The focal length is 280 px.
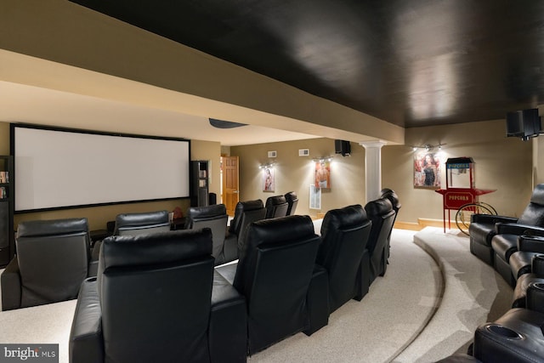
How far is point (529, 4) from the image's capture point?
5.72 ft

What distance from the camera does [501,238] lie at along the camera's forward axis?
11.0 feet

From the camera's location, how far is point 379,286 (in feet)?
11.2

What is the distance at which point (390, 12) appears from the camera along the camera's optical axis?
178 cm

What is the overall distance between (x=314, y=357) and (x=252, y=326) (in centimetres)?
53

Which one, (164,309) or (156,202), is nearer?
(164,309)

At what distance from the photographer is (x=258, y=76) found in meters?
2.88

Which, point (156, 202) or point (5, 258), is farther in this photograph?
point (156, 202)

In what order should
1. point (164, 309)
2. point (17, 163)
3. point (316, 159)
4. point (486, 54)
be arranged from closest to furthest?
point (164, 309) < point (486, 54) < point (17, 163) < point (316, 159)

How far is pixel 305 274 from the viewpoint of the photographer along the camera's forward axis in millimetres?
2119

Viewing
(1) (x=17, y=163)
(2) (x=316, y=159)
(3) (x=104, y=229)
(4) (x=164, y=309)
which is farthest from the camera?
(2) (x=316, y=159)

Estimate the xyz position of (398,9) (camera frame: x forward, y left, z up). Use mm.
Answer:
(1752, -784, 1067)

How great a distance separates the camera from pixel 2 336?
245 centimetres

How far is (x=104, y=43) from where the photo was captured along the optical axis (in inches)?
70.2

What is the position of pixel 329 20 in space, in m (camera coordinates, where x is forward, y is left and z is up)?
(1.88, -0.38, 1.07)

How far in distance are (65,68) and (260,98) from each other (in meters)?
1.68

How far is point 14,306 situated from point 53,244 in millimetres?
772

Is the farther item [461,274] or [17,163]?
[17,163]

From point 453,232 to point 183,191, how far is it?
690 centimetres

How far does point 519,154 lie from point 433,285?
414 centimetres

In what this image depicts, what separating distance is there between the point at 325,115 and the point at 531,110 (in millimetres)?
3300

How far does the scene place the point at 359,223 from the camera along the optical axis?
99.7 inches

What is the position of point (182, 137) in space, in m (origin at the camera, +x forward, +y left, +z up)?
(8.12, 2.58, 1.27)
